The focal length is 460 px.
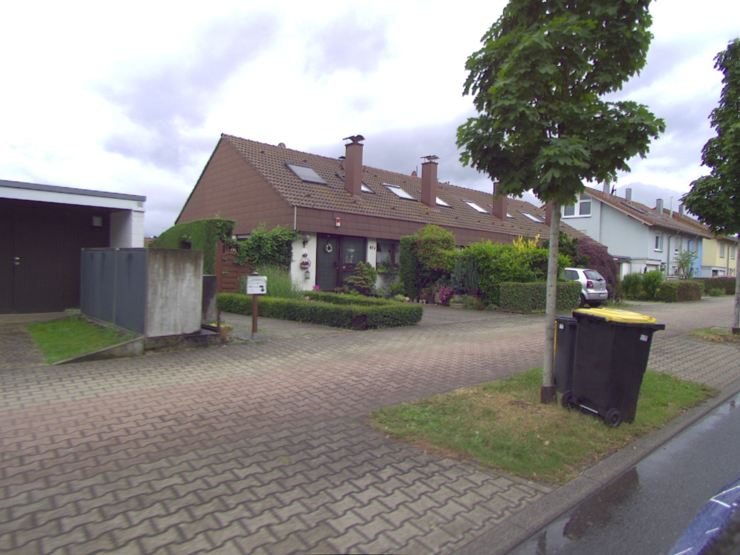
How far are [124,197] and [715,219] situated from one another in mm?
12919

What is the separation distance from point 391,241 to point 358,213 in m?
2.20

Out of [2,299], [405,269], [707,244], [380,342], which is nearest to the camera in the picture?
[380,342]

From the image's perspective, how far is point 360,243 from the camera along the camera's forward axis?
17152mm

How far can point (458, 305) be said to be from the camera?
14.9m

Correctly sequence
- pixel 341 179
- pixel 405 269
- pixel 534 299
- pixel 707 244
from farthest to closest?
pixel 707 244 > pixel 341 179 > pixel 405 269 > pixel 534 299

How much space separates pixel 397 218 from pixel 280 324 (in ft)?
29.0

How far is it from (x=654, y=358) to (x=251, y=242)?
10626mm

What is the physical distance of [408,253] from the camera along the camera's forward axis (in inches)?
665

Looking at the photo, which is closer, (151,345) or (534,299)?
(151,345)

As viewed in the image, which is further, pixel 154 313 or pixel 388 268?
pixel 388 268

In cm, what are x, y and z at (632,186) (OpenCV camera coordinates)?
(2377, -797, 4217)

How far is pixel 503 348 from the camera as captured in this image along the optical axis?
7897 millimetres

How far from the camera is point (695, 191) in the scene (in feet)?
34.8

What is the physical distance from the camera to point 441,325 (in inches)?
403

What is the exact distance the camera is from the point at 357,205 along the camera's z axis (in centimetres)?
1717

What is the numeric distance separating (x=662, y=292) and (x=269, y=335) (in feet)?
71.1

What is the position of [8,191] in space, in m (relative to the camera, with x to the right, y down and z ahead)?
(-6.35, -1.45, 7.86)

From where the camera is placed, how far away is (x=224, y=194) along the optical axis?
18.7 metres

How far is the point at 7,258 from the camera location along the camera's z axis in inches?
347

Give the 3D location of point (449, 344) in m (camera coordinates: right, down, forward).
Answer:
(1.38, 1.11, 7.99)

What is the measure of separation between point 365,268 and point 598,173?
471 inches

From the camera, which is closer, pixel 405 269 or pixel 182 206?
pixel 405 269
